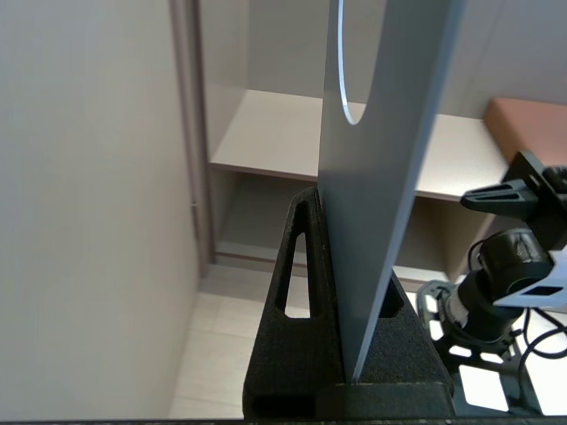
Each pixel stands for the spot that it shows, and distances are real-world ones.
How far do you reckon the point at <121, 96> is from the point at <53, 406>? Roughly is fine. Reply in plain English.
The segment joining the point at <121, 96> and the point at <53, 406> has a length of 16 inches.
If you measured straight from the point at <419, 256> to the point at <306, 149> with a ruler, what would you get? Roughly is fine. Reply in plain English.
The distance separating the point at <419, 256> and the point at <306, 149> is roughly 21 inches.
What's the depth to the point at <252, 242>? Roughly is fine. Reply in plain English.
The range from the camera to the point at <252, 242> is 49 inches.
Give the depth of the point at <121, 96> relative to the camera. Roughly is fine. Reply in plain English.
Along the camera's viewing axis, the point at <121, 96> is 21 inches out.
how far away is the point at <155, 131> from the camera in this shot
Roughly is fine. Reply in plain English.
The scene depth at the point at <155, 131> is 27 inches.
